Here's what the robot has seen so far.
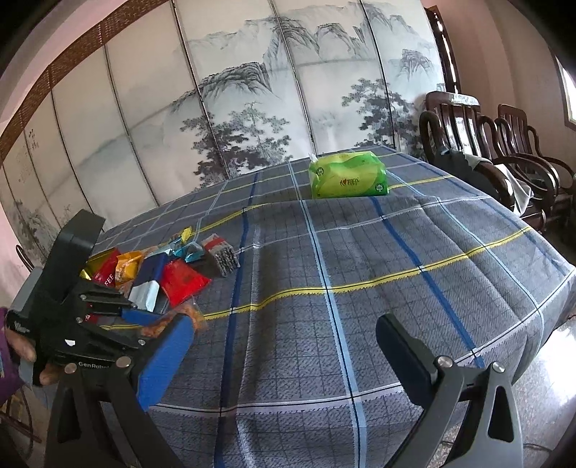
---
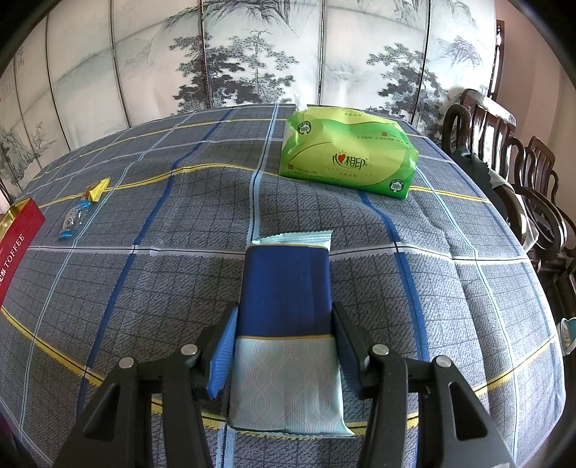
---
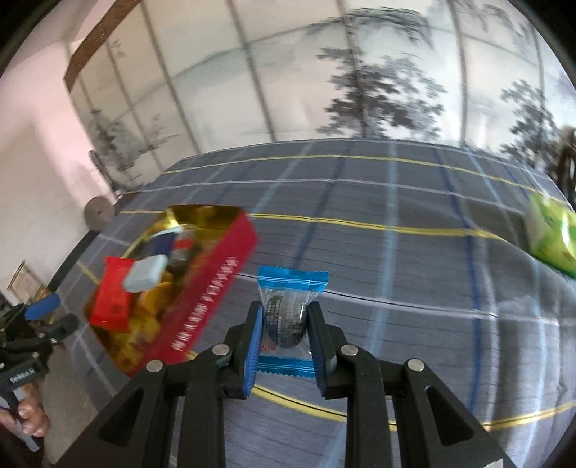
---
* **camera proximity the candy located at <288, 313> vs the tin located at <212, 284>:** the candy
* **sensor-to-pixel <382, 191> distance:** 310mm
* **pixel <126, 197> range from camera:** 1933mm
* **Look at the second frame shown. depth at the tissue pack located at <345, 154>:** 180mm
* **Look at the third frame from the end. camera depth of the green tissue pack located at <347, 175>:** 338mm
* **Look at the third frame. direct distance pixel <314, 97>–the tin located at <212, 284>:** 953mm
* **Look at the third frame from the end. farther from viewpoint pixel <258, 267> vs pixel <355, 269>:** pixel <258, 267>
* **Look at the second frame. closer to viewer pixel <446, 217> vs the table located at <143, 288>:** the table located at <143, 288>
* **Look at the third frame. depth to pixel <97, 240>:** 480mm
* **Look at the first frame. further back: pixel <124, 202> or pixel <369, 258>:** pixel <124, 202>
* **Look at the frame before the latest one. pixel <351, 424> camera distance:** 84mm
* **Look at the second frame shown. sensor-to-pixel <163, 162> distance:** 242mm
